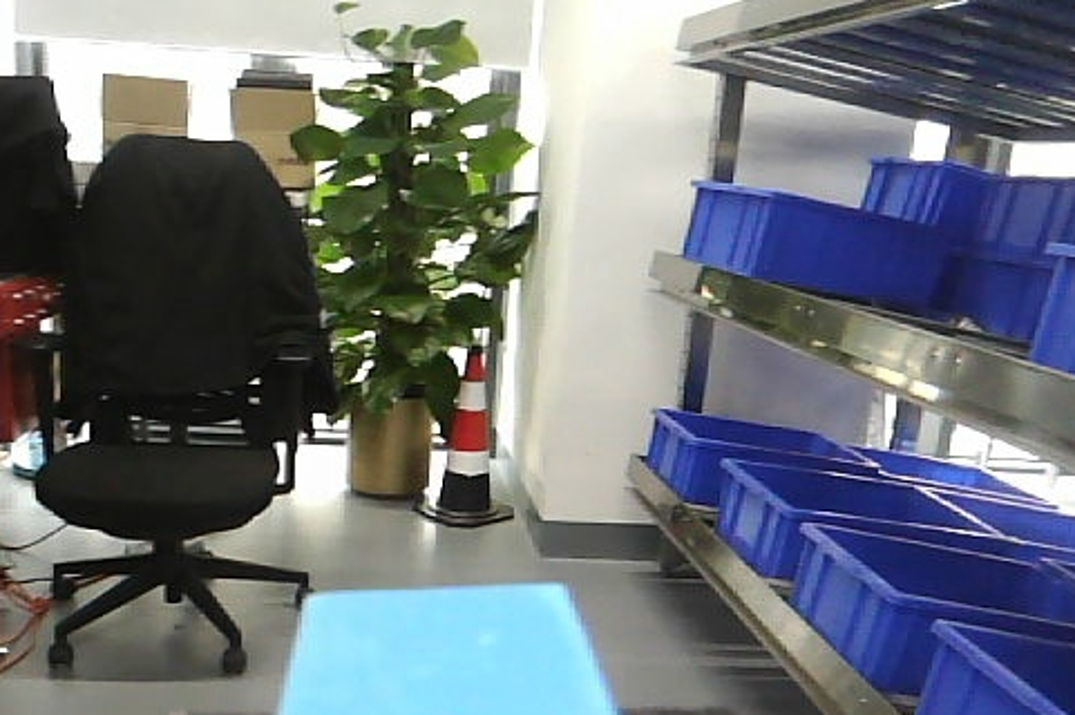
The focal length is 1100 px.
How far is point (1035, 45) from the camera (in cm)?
191.6
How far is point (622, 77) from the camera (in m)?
2.821
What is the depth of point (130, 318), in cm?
264.7
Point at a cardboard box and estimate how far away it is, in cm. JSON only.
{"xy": [137, 103], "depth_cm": 327.1}
